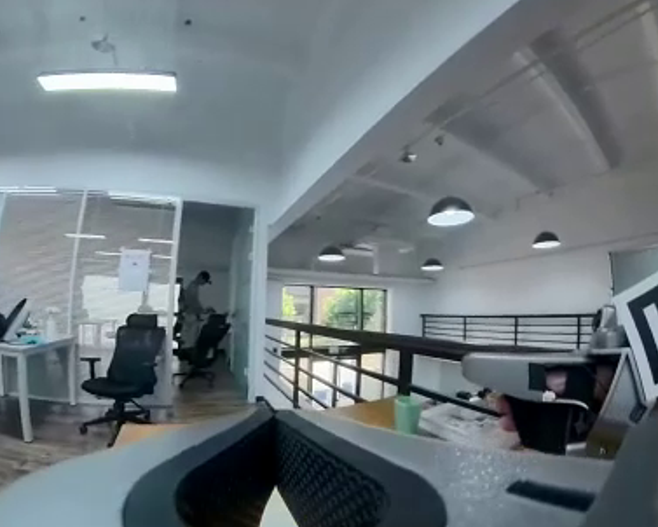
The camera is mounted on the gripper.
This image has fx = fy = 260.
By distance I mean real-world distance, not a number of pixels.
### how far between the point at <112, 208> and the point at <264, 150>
Around 6.4 feet

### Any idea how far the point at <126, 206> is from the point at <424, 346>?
Around 9.9 feet

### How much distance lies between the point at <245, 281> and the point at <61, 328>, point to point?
Around 7.2 feet

